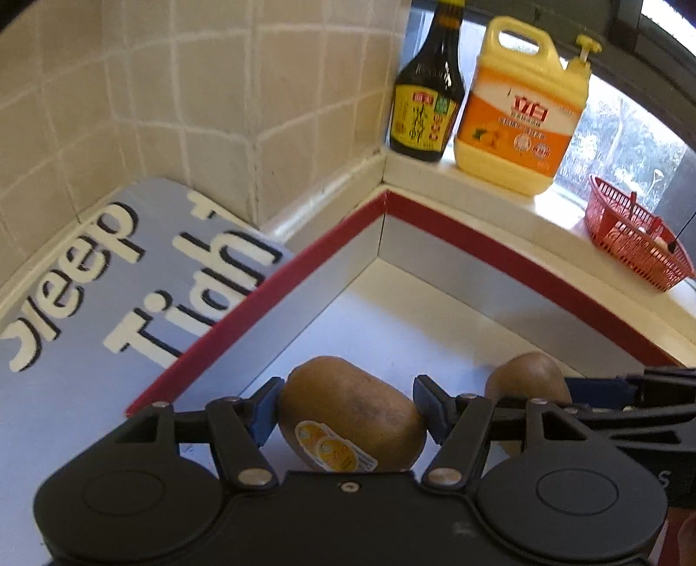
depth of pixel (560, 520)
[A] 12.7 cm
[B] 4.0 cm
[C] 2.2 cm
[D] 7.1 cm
B
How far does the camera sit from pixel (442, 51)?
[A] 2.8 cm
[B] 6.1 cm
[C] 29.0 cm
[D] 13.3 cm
C
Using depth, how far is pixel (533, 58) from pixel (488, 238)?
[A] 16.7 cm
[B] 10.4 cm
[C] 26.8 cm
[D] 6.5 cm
C
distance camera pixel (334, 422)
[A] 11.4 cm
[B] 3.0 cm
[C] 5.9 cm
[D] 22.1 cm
A
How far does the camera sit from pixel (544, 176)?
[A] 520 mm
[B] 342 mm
B
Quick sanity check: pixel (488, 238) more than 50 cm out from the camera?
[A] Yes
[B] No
B
